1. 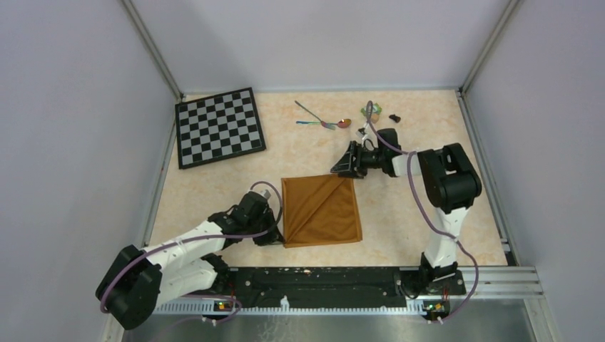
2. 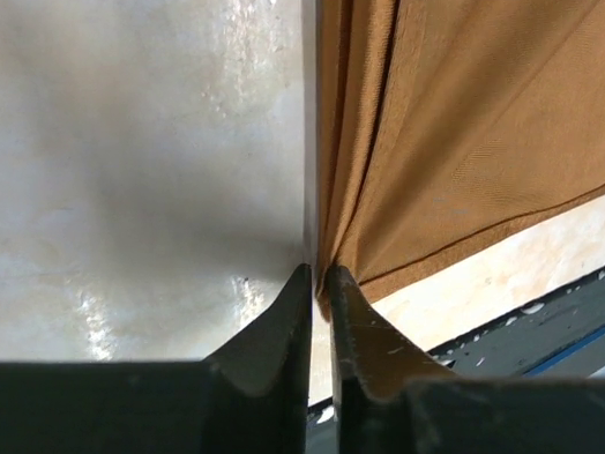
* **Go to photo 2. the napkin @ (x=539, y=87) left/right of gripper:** Right.
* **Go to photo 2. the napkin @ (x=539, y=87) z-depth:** 15.9 centimeters.
